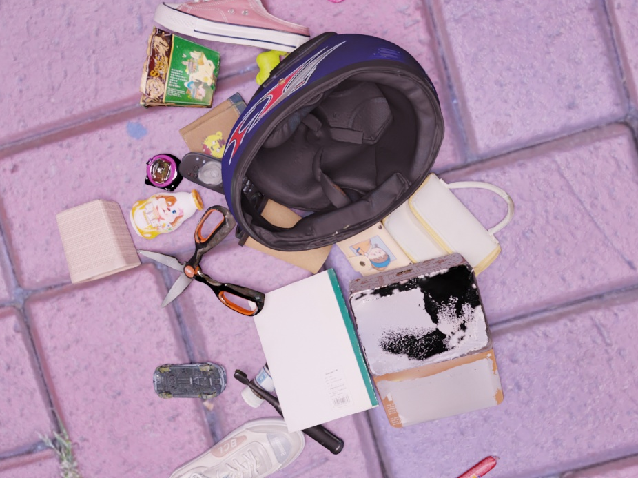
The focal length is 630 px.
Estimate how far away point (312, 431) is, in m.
0.957
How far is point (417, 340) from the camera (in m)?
0.856
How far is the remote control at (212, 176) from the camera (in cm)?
97.4
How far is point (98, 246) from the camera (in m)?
0.938
